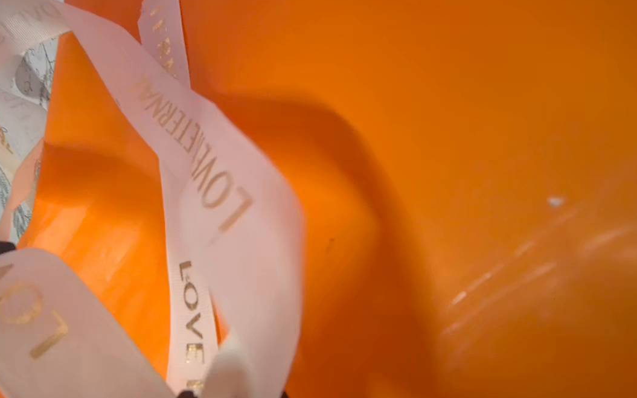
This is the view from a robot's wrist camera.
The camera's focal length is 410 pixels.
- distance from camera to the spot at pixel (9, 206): 209 millimetres
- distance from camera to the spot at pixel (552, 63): 78 millimetres
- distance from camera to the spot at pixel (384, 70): 90 millimetres
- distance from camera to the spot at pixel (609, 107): 75 millimetres
